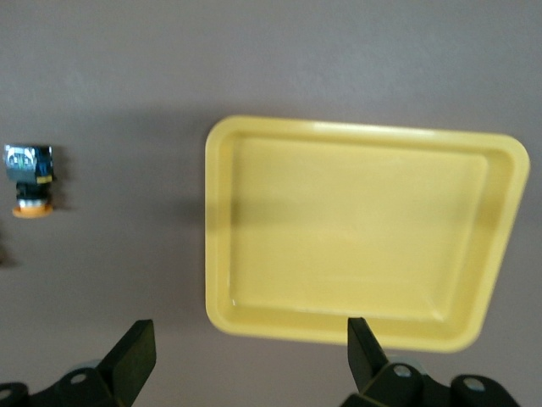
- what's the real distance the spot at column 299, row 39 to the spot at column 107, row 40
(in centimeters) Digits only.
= 20.2
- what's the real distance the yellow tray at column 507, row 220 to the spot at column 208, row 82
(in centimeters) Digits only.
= 35.1
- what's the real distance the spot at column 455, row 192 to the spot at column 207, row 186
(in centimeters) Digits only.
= 27.7
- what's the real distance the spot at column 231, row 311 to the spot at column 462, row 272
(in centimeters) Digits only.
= 28.8
